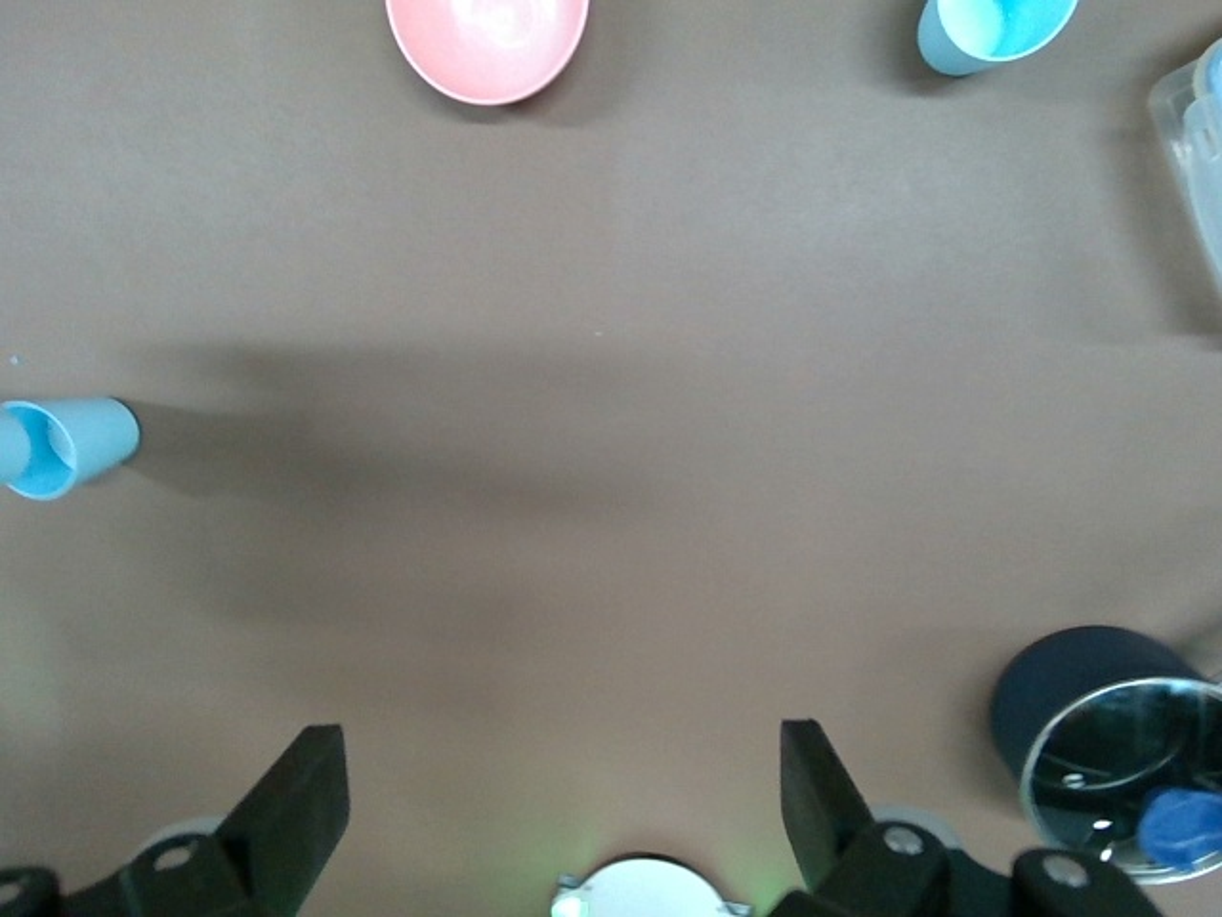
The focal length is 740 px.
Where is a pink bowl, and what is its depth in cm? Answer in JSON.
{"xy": [485, 52], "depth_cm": 51.7}
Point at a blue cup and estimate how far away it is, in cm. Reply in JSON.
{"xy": [1104, 721], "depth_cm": 52.9}
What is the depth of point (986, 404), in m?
0.55
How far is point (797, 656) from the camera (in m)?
0.62
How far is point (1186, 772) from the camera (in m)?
0.56
